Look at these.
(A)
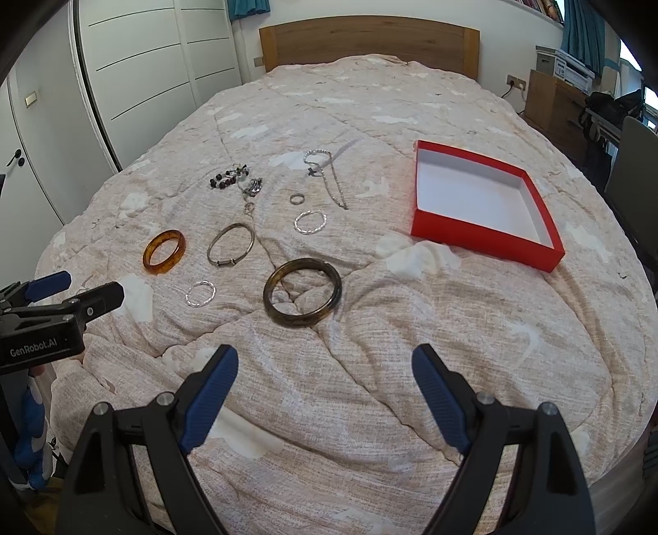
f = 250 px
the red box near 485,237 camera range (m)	0.228
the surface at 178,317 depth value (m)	0.236
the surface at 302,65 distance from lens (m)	1.188
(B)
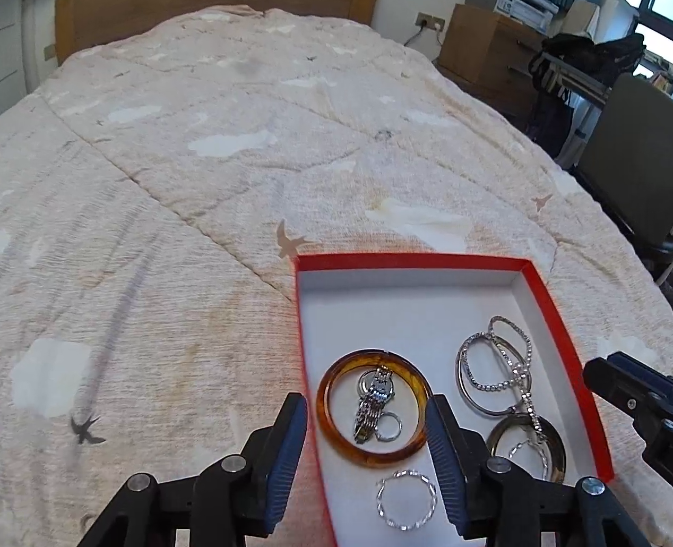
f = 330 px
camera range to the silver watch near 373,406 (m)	0.191
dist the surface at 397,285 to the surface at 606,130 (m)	1.023
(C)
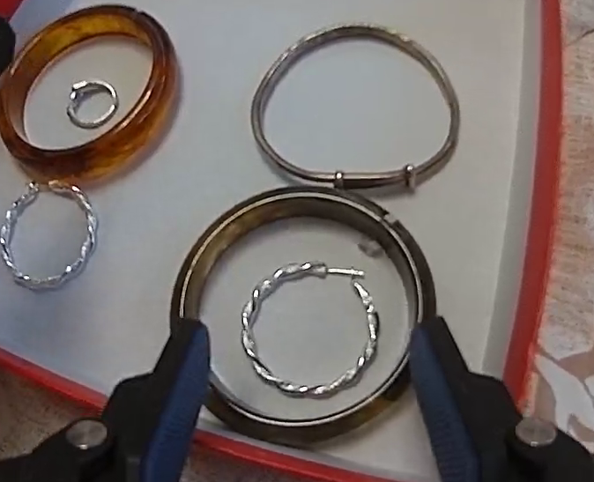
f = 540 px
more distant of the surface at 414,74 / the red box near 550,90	surface at 414,74
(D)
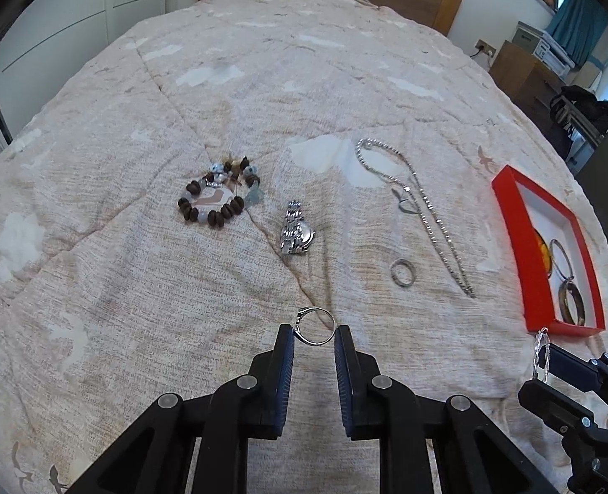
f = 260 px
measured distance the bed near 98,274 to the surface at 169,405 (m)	0.135
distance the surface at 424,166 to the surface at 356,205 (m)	0.113
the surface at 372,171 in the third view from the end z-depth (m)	0.374
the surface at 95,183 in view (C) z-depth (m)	0.178
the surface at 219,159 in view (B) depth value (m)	0.357
